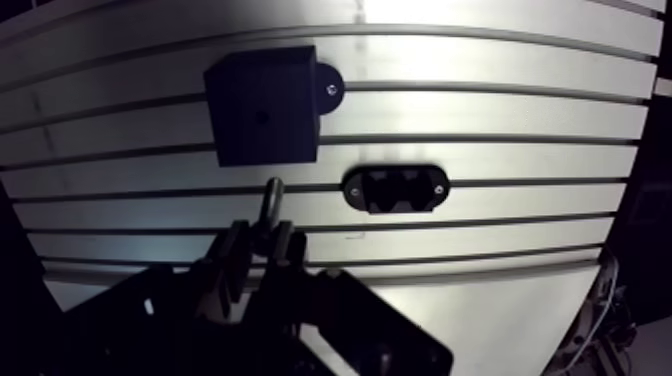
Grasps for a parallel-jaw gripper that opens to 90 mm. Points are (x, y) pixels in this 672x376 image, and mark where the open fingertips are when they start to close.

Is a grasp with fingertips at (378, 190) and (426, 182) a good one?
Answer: No

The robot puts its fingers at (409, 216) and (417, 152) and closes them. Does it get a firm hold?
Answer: Yes

